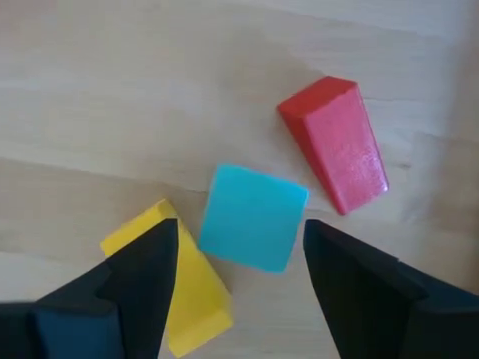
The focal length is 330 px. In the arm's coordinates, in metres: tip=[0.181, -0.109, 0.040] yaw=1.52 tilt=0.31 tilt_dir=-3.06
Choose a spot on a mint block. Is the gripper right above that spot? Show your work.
Mint block: pixel (253, 218)
Going straight down, the gripper lands at: (244, 224)
Error right in the picture: about 0.003 m
Error up in the picture: about 0.002 m
Picture right, in the arm's axes = (cos(yaw), sin(yaw)) = (cos(1.52), sin(1.52)) = (0.051, 0.999)
Picture up, in the arm's axes = (-sin(yaw), cos(yaw)) = (-0.999, 0.051)
Move = error right * picture right + error up * picture up = 0.003 * (0.051, 0.999) + 0.002 * (-0.999, 0.051) = (-0.002, 0.003) m
New position = tip + move = (0.181, -0.109) + (-0.002, 0.003) = (0.179, -0.106) m
Length of the move = sqrt((-0.002)^2 + 0.003^2) = 0.004 m
Lined up (within 0.02 m)? 0.004 < 0.02, so yes
